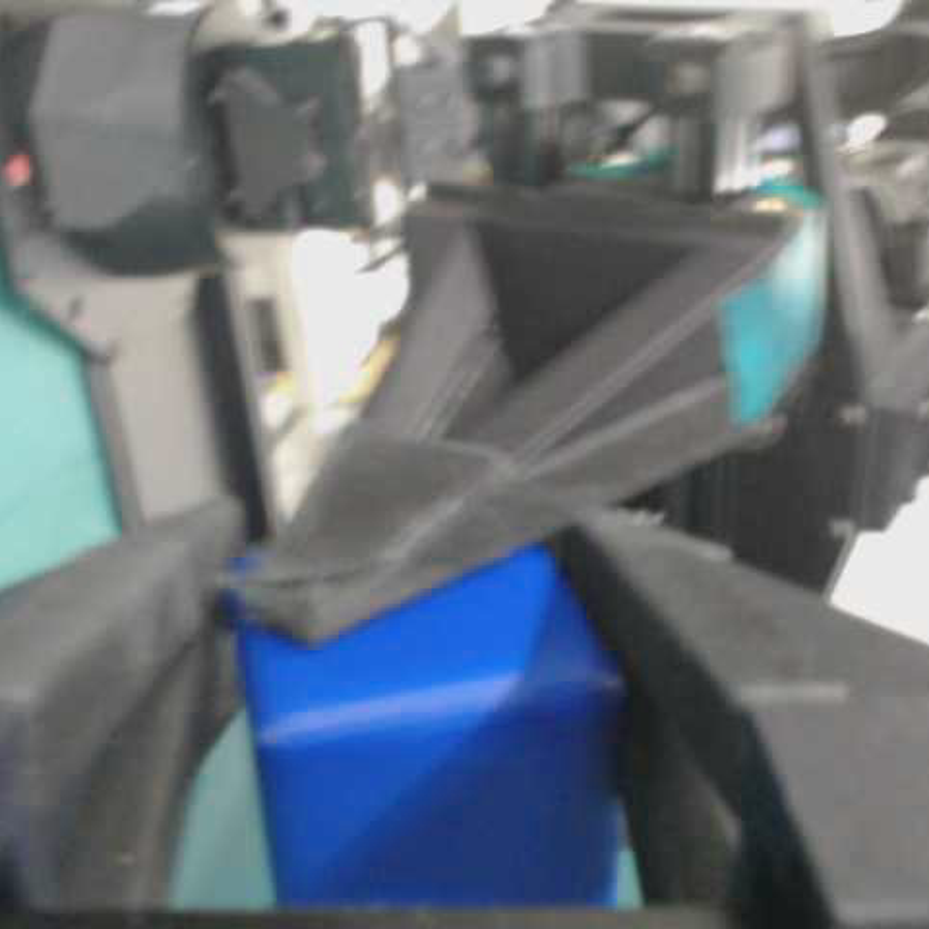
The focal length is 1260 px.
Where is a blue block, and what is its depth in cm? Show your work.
Position in the image: (432, 777)
Edge pixels: (259, 771), (619, 719)
Size in the image = √((619 - 259)² + (771 - 719)²) = 364 px
Real size ≈ 3.9 cm
Distance = focal length · real size / size in the image = 1260 · 3.9 / 364 = 13.5 cm
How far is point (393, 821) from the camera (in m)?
0.139
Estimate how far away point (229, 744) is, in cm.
71.2
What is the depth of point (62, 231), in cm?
53.3
